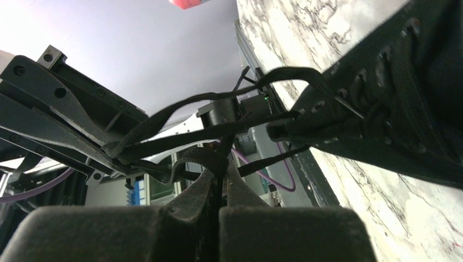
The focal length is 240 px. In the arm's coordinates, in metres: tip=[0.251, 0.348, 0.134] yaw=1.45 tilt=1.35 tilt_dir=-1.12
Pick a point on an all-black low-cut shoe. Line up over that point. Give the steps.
All-black low-cut shoe: at (380, 117)
Spot straight below the gripper: (405, 110)
Offset right in the picture ≈ 0.002 m
Offset up in the picture ≈ 0.053 m, ignoring height (the point only appears below the landing spot because of the viewpoint)
Picture right, in the arm's axes = (cos(yaw), sin(yaw)) = (cos(1.45), sin(1.45)) = (0.121, 0.993)
Picture up, in the arm's axes = (-sin(yaw), cos(yaw)) = (-0.993, 0.121)
Move = offset right × picture right + offset up × picture up = 0.002 × (0.121, 0.993) + 0.053 × (-0.993, 0.121) = (-0.052, 0.008) m
New position = tip + move = (0.251, 0.348) + (-0.052, 0.008) = (0.199, 0.356) m
Distance to move = √((-0.052)² + 0.008²) = 0.053 m
Lined up before the move (within 0.02 m)? 0.053 ≥ 0.02, so no
